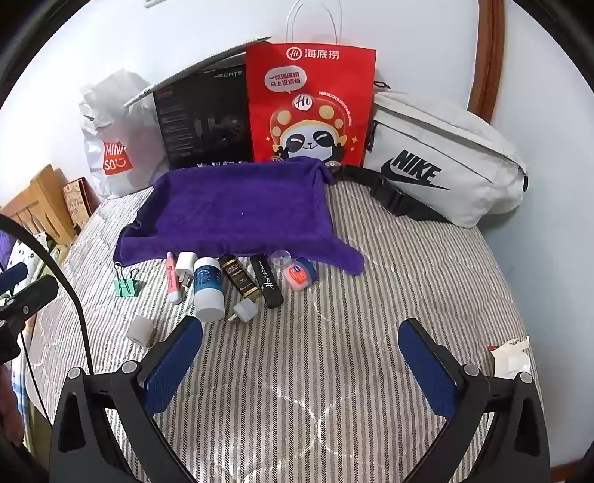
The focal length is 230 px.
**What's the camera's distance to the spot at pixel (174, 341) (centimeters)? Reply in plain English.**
It's 8.0 cm away.

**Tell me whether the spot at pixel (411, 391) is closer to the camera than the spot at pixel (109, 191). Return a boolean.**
True

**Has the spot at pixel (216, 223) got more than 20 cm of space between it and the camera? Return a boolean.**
True

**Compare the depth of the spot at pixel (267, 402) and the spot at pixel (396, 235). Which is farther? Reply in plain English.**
The spot at pixel (396, 235) is deeper.

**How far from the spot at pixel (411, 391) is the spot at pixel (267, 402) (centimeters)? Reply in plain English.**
Roughly 15.4 cm in a straight line.

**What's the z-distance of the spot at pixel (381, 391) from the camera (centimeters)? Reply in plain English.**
About 19.1 cm.

